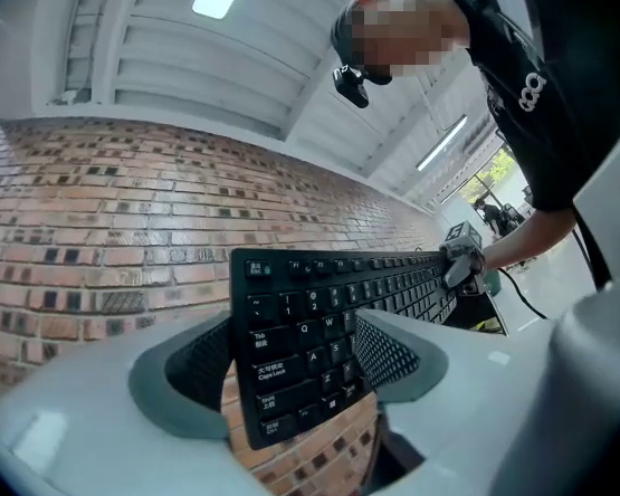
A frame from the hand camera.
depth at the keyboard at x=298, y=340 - 9.9 cm.
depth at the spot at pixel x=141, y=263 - 32.2 cm.
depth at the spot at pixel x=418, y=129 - 197.5 cm.
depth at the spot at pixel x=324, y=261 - 12.0 cm.
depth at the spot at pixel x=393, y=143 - 203.8 cm.
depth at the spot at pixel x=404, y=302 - 17.8 cm.
